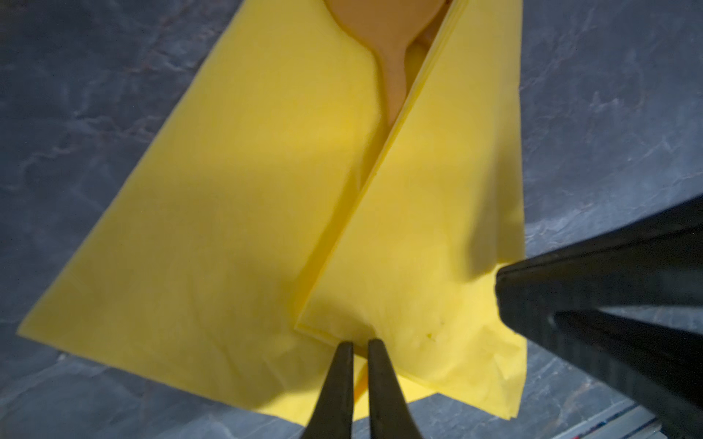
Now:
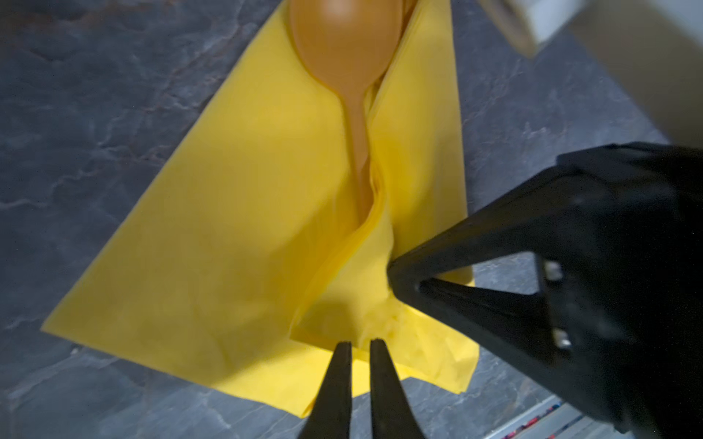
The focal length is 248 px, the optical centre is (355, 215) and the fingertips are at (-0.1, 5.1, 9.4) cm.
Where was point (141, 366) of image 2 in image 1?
[134, 375]
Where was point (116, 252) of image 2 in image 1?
[102, 246]
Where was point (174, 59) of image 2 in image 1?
[162, 5]
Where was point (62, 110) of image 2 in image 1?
[28, 70]
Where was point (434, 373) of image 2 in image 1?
[481, 396]
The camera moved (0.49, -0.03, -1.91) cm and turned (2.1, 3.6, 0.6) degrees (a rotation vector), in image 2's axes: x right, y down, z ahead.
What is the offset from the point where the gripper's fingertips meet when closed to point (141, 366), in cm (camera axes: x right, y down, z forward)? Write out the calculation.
Same point in image 1: (134, 375)
Lens distortion: small
Corrected for the turn = (134, 375) rotated by (-2.1, -3.6, -0.6) degrees = (100, 401)
Parallax in x = 100 - 141 = -41 px
Pixels from centre = 100 - 355 = -255 px
Depth = (focal length * move right - pixels from centre * move ahead) / parallax = (248 * 0.49 - (-255) * (-1.91)) / (-41) = (121.52 - 487.05) / (-41) = -365.53 / (-41) = 8.9 cm
Right of the camera ≈ -7.8 cm
Down from the camera ≈ 5.1 cm
Offset = (right, down, depth) - fingertips = (-7.8, 5.1, 8.9) - (-0.1, 5.1, 9.4) = (-7.7, 0.0, -0.5) cm
Between the fingers? no
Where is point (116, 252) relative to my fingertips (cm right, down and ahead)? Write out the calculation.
Same point in image 1: (102, 246)
Lens distortion: small
Corrected for the turn = (102, 246) rotated by (-2.1, -3.6, -0.6) degrees = (67, 261)
Parallax in x = 67 - 116 = -49 px
Pixels from centre = 67 - 355 = -288 px
Depth = (focal length * move right - pixels from centre * move ahead) / parallax = (248 * 0.49 - (-288) * (-1.91)) / (-49) = (121.52 - 550.08) / (-49) = -428.56 / (-49) = 8.7 cm
Right of the camera = (x - centre x) * depth / focal length = (116 - 355) * 8.7 / 248 = -8.4 cm
Down from the camera = (y - centre y) * depth / focal length = (252 - 215) * 8.7 / 248 = 1.3 cm
Offset = (right, down, depth) - fingertips = (-8.4, 1.3, 8.7) - (-0.1, 5.1, 9.4) = (-8.3, -3.8, -0.7) cm
Between the fingers? no
